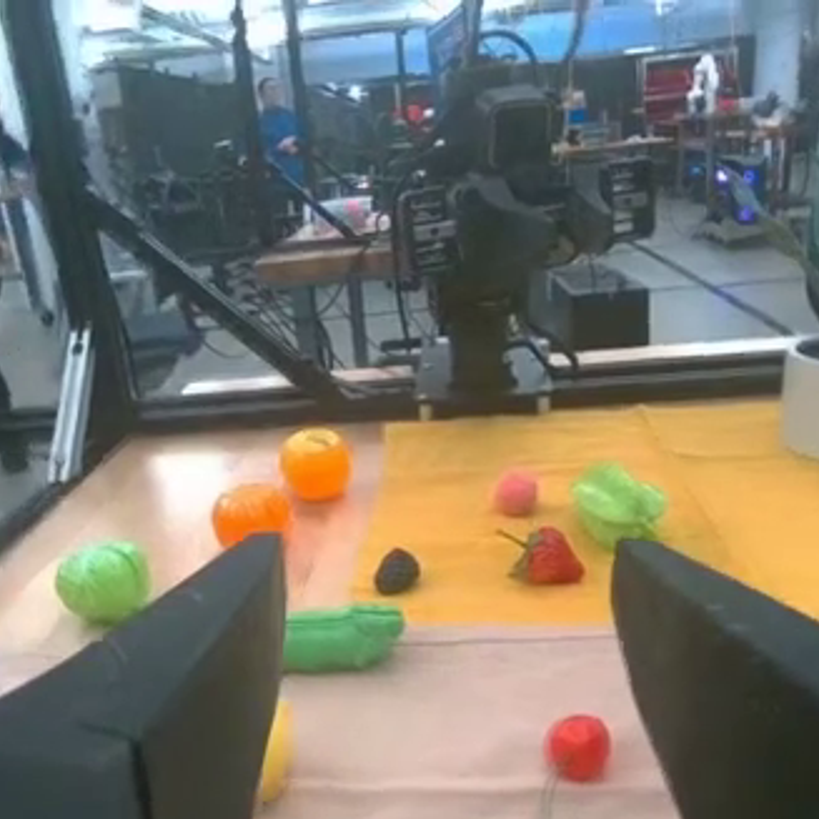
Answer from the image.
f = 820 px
How far apart are the fingertips and the small red strawberry? Roughly 362 mm
